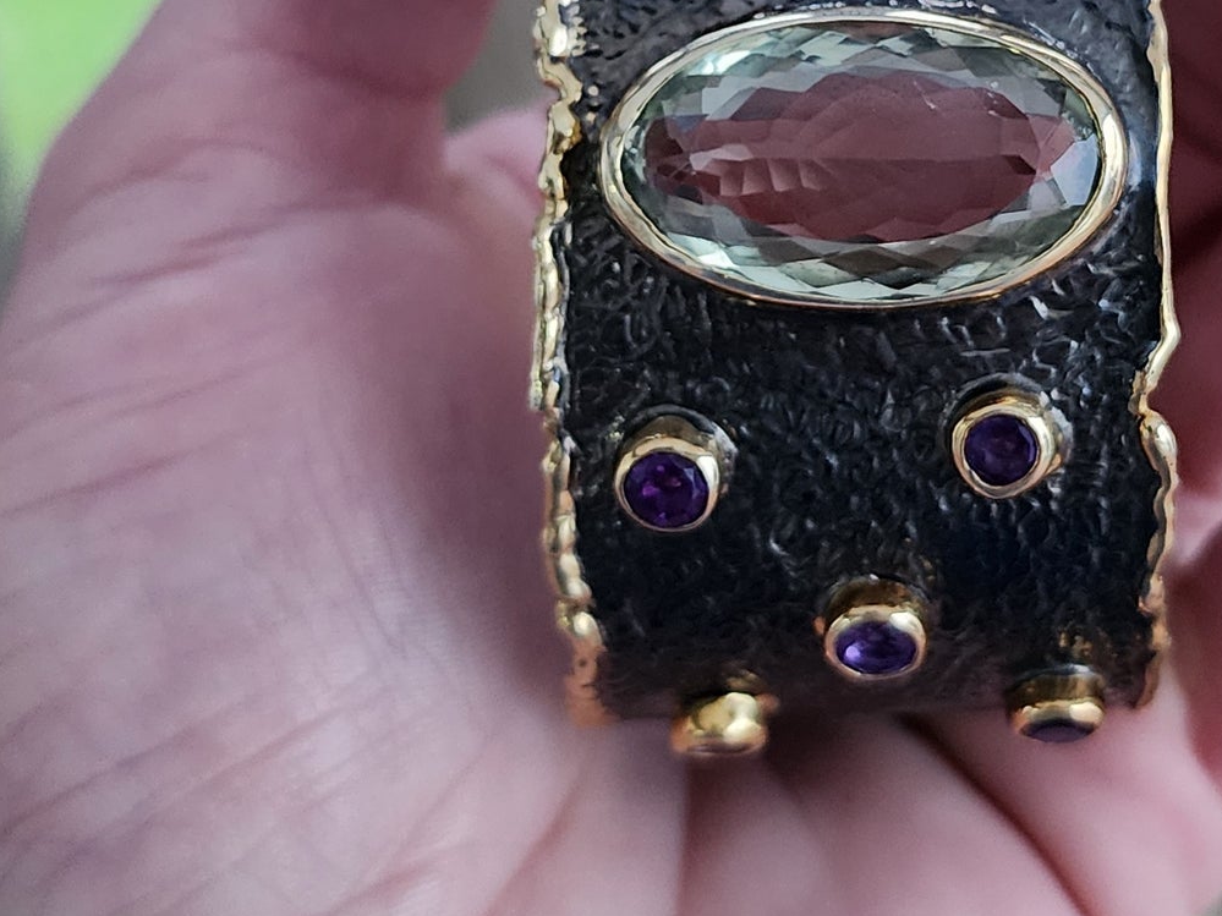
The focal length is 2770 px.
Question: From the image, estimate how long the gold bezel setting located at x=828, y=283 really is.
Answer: 31 mm

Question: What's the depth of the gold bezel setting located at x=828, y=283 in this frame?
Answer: 162 mm

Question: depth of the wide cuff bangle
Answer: 161 mm

